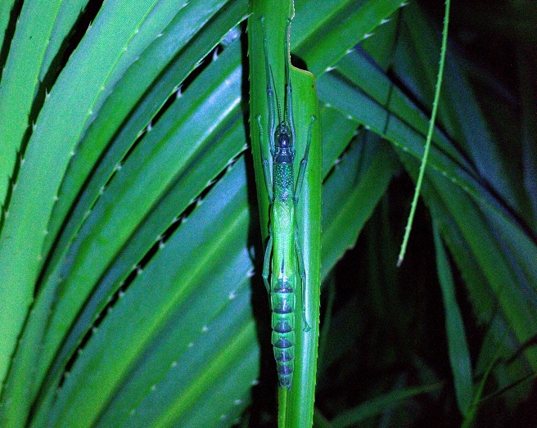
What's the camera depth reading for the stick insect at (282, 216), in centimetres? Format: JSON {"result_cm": 21.3}
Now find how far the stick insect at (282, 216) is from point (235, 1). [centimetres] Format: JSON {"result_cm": 8.2}
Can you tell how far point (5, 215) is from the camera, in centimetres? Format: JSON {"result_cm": 17.3}
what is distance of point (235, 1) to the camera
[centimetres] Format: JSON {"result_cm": 18.4}
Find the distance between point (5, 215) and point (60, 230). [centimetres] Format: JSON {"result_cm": 1.8}
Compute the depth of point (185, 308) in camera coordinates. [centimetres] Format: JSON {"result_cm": 20.7}
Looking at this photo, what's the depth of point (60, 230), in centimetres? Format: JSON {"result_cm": 18.4}
